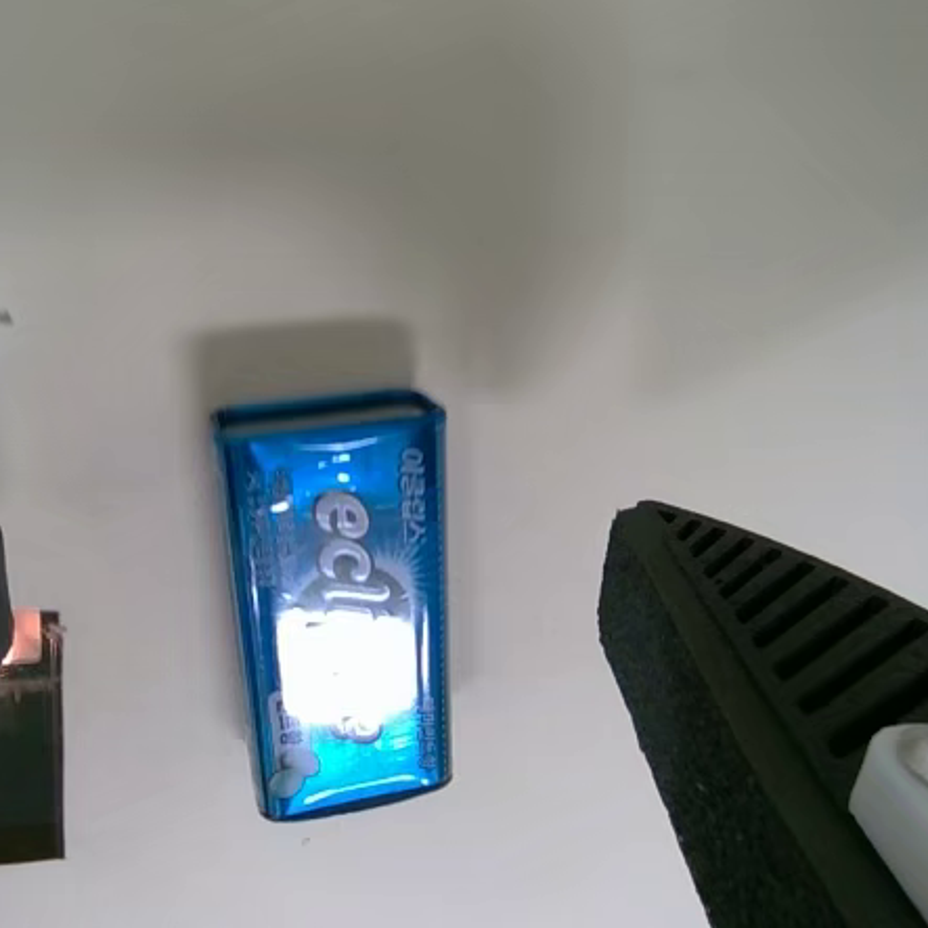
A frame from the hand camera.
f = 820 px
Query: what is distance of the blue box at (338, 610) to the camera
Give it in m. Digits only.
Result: 0.148
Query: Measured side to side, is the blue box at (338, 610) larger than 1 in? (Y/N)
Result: Y
